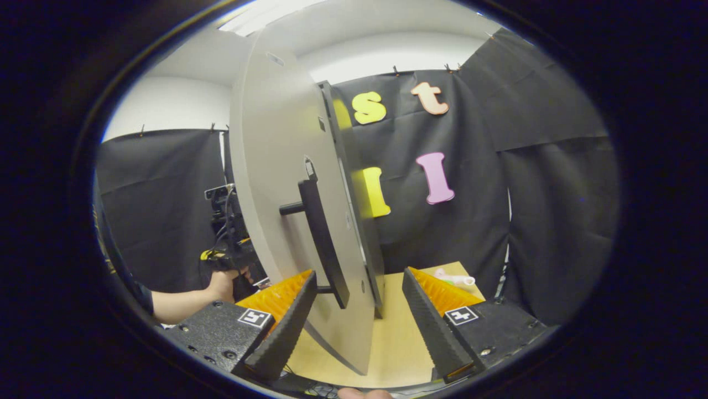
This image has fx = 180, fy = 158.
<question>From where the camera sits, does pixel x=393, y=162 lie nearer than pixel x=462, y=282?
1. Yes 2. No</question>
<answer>2</answer>
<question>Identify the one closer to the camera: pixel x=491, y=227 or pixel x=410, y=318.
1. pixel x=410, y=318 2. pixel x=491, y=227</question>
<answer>1</answer>
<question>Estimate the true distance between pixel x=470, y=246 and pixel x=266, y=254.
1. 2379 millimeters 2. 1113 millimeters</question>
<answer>2</answer>
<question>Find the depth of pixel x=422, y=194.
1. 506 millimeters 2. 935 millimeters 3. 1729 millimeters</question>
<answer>2</answer>
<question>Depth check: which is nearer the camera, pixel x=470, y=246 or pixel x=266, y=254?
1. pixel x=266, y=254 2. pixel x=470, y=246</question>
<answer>1</answer>
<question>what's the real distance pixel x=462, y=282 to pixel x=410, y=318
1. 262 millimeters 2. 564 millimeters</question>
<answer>1</answer>
